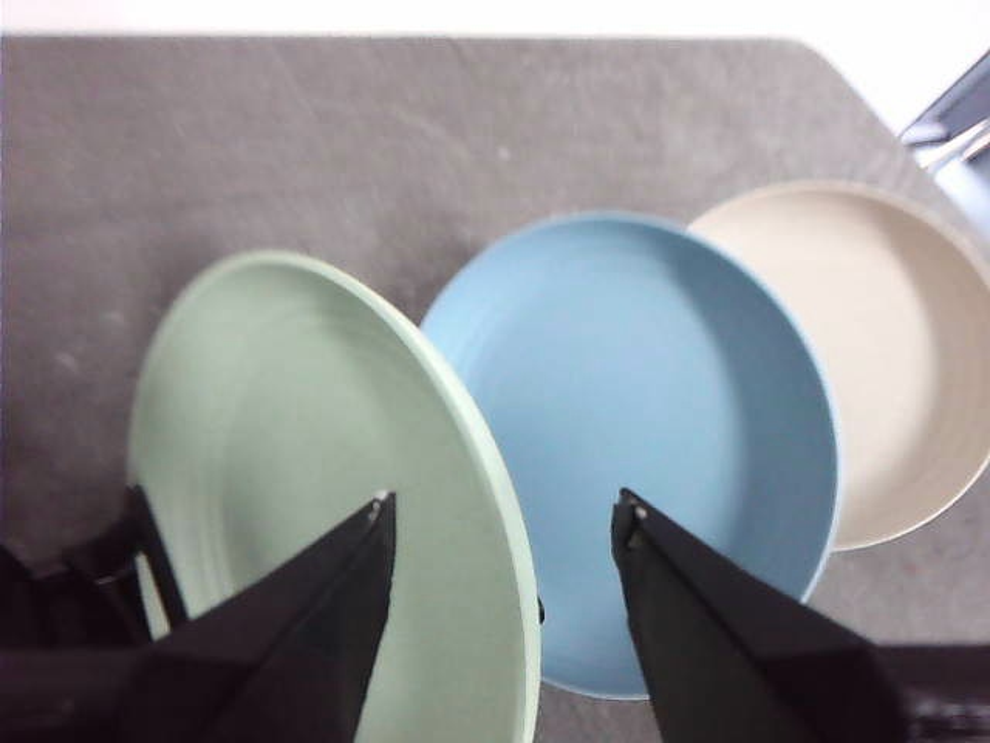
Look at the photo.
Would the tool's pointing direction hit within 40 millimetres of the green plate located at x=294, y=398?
No

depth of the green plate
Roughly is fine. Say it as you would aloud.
Two hundred forty-nine millimetres

